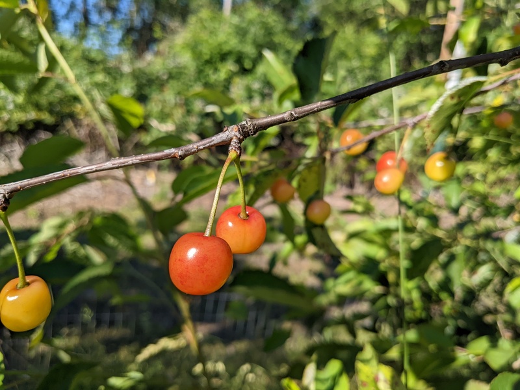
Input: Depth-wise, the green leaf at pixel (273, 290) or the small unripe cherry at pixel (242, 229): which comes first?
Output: the small unripe cherry
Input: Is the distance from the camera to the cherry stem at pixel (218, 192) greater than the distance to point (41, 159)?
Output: no
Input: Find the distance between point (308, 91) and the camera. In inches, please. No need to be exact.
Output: around 11 in
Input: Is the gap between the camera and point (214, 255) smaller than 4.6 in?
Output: no
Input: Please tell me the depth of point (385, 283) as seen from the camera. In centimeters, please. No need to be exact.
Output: around 39 cm
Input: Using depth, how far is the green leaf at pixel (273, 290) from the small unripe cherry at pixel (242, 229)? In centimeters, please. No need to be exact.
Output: around 16 cm
